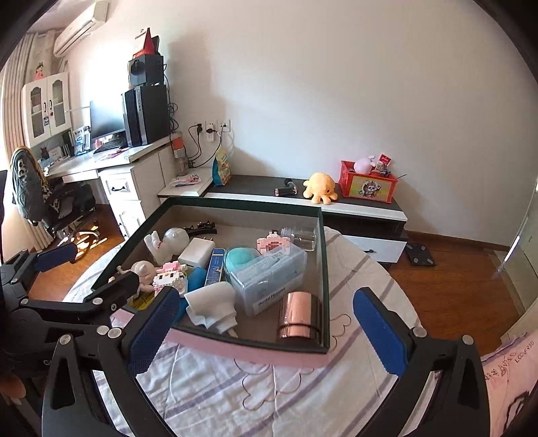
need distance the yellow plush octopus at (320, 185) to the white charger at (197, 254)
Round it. 90 centimetres or so.
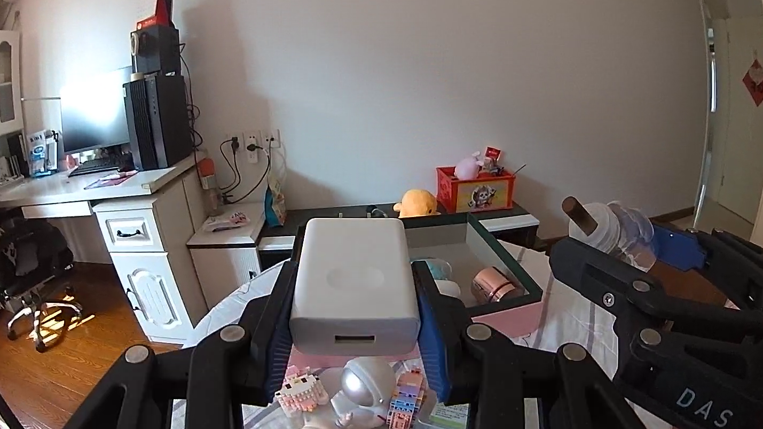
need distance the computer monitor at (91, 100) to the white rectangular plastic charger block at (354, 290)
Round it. 173 centimetres or so.
